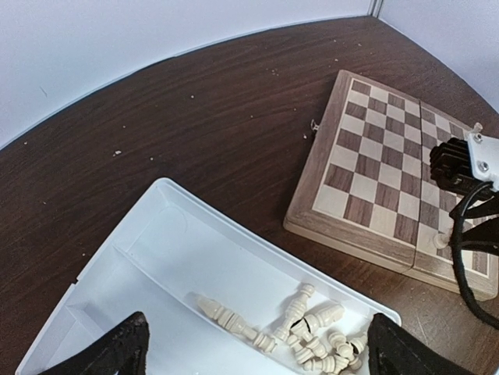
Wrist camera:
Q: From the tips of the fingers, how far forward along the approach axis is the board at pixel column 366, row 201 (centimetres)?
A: Looks like 17.7 cm.
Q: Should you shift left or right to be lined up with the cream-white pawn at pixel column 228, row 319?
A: Hmm, left.
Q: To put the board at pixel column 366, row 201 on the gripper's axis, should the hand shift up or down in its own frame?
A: For pointing at the board at pixel column 366, row 201, the required vertical shift in the gripper frame is down.
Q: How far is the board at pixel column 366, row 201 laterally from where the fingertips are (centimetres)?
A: 11.5 cm right to line up with the board at pixel column 366, row 201.
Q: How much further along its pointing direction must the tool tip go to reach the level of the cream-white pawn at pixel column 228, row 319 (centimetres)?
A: I'd say 8.5 cm.
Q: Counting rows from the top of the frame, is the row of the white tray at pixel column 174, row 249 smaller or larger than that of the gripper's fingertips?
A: The row number is smaller for the white tray at pixel column 174, row 249.
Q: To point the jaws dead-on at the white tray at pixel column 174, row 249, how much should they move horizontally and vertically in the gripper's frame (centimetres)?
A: The sideways and vertical offset from the gripper's axis to the white tray at pixel column 174, row 249 is 8.6 cm left and 6.8 cm down.
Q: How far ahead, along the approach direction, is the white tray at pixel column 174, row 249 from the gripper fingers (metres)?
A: 0.145 m or so.
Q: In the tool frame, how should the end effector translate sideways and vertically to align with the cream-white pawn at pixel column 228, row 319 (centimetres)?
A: In gripper coordinates, pointing the fingers straight at the cream-white pawn at pixel column 228, row 319 calls for a shift of 2.7 cm left and 10.1 cm down.
